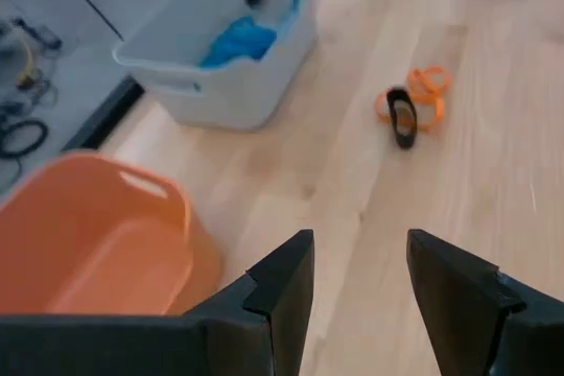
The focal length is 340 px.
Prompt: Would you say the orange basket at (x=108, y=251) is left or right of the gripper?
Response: left

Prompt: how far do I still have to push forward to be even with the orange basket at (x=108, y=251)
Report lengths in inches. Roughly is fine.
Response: 6

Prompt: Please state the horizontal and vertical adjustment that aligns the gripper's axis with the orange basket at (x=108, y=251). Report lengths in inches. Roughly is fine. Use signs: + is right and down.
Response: -8, 4

